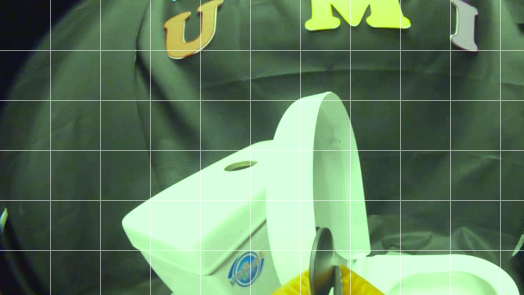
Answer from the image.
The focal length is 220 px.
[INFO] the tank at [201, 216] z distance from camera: 19.3cm
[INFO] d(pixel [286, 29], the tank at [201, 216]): 86.5cm
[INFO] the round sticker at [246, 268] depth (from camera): 18.8cm
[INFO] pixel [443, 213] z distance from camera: 74.6cm
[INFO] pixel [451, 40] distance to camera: 54.1cm
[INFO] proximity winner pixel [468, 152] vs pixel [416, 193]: pixel [468, 152]
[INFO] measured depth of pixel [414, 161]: 78.1cm
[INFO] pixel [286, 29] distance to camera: 78.6cm
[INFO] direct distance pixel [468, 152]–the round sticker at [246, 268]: 100.1cm
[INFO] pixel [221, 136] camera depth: 100.4cm
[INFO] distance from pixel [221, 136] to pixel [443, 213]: 112.3cm
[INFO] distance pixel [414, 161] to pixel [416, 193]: 18.2cm
